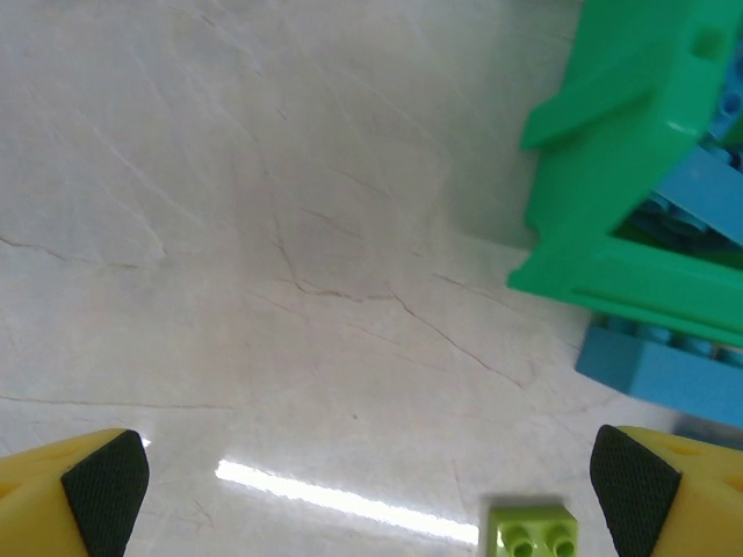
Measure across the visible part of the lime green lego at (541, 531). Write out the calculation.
True span ~ 3.2 cm
Opposite edges: (488, 531), (576, 531)
Span in pixels = 576 - 488 = 88 px
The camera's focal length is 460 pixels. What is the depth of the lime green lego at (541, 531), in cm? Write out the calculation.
Distance = focal length * true span / span in pixels = 460 * 3.2 / 88 = 16.7 cm
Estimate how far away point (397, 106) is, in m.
0.162
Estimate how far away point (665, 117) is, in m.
0.092
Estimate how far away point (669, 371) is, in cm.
14.5
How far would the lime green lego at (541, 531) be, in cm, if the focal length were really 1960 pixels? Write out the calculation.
Distance = focal length * true span / span in pixels = 1960 * 3.2 / 88 = 71.3 cm
